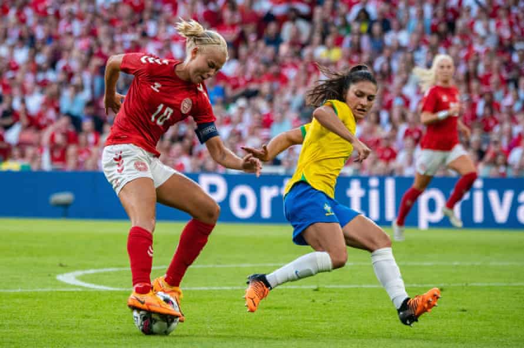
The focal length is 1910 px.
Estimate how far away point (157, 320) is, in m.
12.656
